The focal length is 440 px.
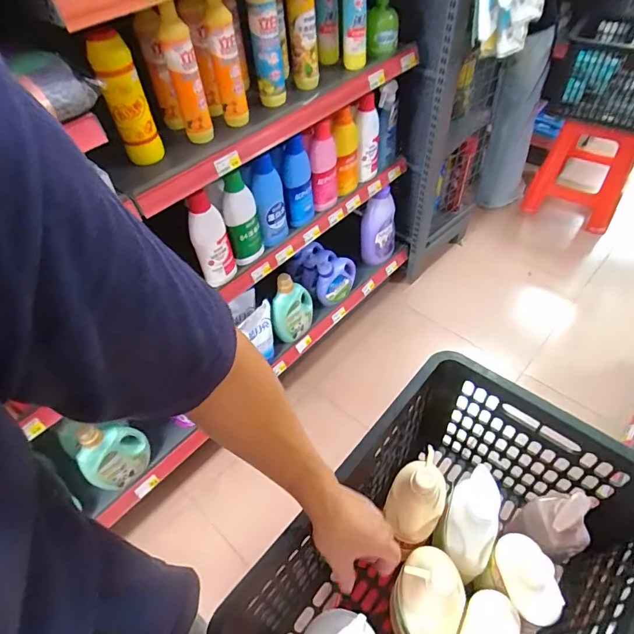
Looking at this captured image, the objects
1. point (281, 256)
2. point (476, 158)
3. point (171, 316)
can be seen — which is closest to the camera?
point (171, 316)

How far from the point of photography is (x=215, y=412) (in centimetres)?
37.1

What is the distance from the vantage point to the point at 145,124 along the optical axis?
0.805 metres

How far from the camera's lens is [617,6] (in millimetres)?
1468

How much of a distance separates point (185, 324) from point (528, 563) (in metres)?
0.511

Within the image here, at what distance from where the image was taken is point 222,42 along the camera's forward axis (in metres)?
0.846

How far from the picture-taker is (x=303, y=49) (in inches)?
40.27

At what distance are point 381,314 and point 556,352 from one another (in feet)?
2.108

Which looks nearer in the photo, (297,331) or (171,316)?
(171,316)

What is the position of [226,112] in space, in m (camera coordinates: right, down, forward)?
(-0.190, -0.432, 0.919)

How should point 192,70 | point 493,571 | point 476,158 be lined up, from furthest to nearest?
point 476,158 > point 192,70 > point 493,571

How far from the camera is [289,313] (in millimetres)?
1343

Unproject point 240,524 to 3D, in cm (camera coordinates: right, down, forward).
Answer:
(-21.9, 59.8, 125.7)

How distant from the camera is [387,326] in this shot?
173.6 centimetres

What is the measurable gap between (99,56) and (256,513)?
115.9 cm

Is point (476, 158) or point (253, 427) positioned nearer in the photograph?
point (253, 427)

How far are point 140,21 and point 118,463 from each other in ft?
3.087

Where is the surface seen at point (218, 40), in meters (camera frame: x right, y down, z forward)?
(-0.187, -0.527, 0.831)

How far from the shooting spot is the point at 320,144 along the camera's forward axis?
109.5 cm

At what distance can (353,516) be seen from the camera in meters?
0.438

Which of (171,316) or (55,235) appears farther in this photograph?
(171,316)

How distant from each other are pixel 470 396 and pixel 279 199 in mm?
673

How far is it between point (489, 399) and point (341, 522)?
331 mm
